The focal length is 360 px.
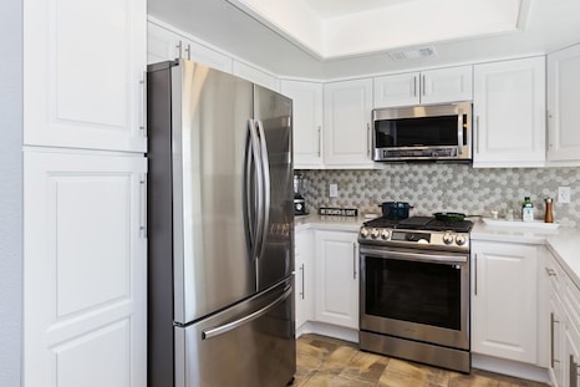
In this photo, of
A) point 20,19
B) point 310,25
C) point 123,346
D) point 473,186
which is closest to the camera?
point 20,19

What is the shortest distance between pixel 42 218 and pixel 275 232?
1.10 meters

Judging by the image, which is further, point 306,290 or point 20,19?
point 306,290

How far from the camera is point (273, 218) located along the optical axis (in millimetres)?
2027

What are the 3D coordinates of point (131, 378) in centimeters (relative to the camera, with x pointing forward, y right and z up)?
(157, -65, -76)

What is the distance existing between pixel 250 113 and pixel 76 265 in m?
0.98

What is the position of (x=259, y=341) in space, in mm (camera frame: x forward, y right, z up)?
(1971, -154, -786)

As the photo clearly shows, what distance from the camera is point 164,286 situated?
1.60 meters

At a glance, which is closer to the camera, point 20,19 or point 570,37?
point 20,19

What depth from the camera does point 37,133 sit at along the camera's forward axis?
1236 millimetres

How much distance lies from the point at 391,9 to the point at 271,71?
1.08 m

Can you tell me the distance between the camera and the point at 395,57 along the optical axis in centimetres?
251

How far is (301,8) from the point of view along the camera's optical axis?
2.32 m

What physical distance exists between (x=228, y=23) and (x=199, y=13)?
0.17m

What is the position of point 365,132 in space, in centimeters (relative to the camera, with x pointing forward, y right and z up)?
(302, 66, 53)

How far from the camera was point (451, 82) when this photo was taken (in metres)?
2.66

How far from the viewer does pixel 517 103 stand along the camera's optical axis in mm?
2453

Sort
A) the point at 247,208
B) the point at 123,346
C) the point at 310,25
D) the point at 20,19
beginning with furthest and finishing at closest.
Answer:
1. the point at 310,25
2. the point at 247,208
3. the point at 123,346
4. the point at 20,19

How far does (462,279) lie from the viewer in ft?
7.66

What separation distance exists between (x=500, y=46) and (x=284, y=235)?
1.89 metres

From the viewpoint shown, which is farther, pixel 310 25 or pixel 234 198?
pixel 310 25

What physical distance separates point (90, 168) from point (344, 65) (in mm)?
1990

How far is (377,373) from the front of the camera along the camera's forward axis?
2.44 meters
